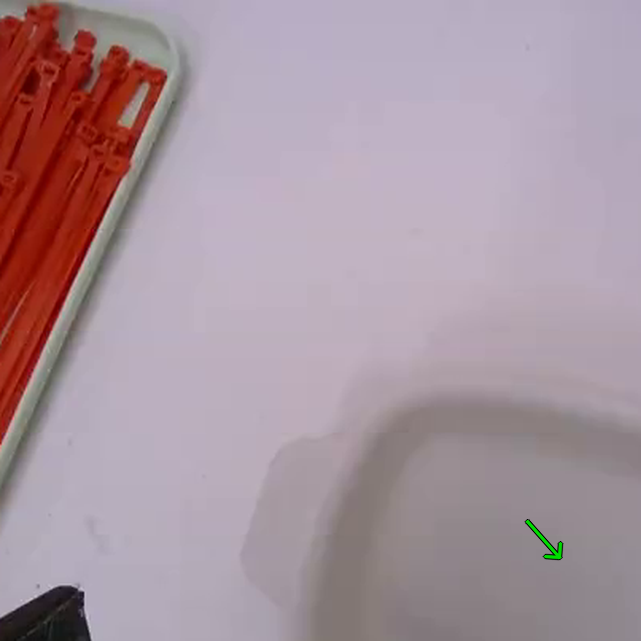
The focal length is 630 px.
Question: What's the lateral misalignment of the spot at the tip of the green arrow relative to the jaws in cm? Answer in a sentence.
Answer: The lateral move that lines the hand up with the spot at the tip of the green arrow is 6.9 cm to the right.

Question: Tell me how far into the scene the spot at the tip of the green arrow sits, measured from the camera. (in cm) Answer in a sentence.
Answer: The depth of the spot at the tip of the green arrow is 25.3 cm.

